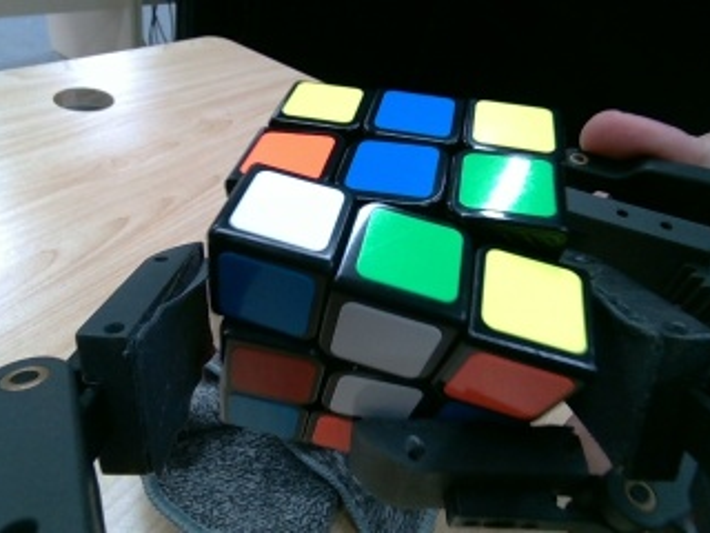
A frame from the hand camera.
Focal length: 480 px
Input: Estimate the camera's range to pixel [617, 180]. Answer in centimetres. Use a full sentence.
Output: Along the camera's viewing axis, pixel [617, 180] is 14.1 centimetres out.
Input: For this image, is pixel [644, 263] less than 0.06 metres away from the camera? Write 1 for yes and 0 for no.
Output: 0
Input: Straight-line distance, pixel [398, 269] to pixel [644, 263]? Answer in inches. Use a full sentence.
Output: Between pixel [398, 269] and pixel [644, 263], the distance is 3.3 inches.
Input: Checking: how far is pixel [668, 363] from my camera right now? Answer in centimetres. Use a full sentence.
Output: Along the camera's viewing axis, pixel [668, 363] is 7.1 centimetres out.
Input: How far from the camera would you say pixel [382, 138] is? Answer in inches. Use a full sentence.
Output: From the viewpoint of this photo, pixel [382, 138] is 3.7 inches away.
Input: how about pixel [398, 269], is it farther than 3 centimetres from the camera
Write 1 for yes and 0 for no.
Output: 1
